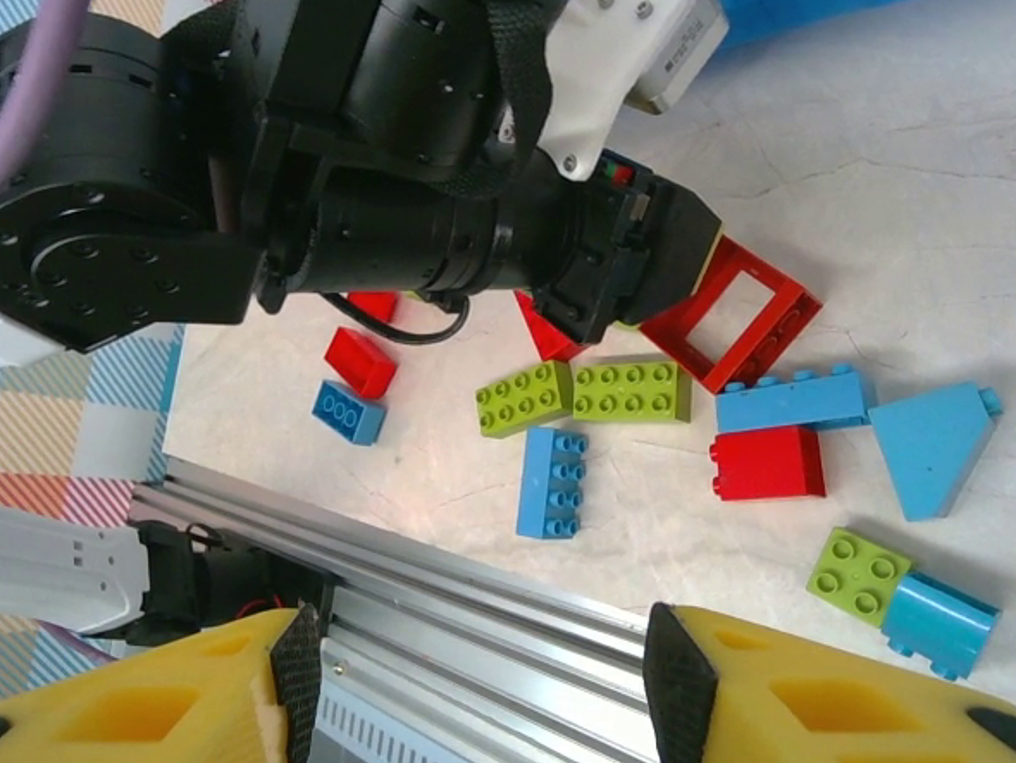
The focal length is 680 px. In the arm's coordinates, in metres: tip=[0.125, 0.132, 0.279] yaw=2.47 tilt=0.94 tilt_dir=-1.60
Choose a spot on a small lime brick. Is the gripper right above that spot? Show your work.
Small lime brick: pixel (651, 391)
Going straight down, the gripper lands at: (866, 580)
Offset right in the picture ≈ -0.091 m
Offset up in the picture ≈ 0.096 m
Picture right, in the arm's axes = (cos(yaw), sin(yaw)) = (cos(2.47), sin(2.47)) = (-0.783, 0.622)
Picture up, in the arm's axes = (-sin(yaw), cos(yaw)) = (-0.622, -0.783)
Move = offset right × picture right + offset up × picture up = -0.091 × (-0.783, 0.622) + 0.096 × (-0.622, -0.783) = (0.012, -0.132) m
Goal = tip + move = (0.125, 0.132) + (0.012, -0.132) = (0.137, 0.000) m
Distance to move = √(0.012² + (-0.132)²) = 0.133 m
Lined up (within 0.02 m)? 0.133 ≥ 0.02, so no
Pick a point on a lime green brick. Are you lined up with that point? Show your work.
Lime green brick: pixel (532, 397)
Going straight down, the gripper lands at: (866, 580)
Offset right in the picture ≈ -0.169 m
Offset up in the picture ≈ 0.107 m
Picture right, in the arm's axes = (cos(yaw), sin(yaw)) = (cos(2.47), sin(2.47)) = (-0.783, 0.622)
Picture up, in the arm's axes = (-sin(yaw), cos(yaw)) = (-0.622, -0.783)
Move = offset right × picture right + offset up × picture up = -0.169 × (-0.783, 0.622) + 0.107 × (-0.622, -0.783) = (0.066, -0.189) m
Goal = tip + move = (0.125, 0.132) + (0.066, -0.189) = (0.191, -0.057) m
Distance to move = √(0.066² + (-0.189)²) = 0.200 m
Lined up (within 0.02 m)? 0.200 ≥ 0.02, so no
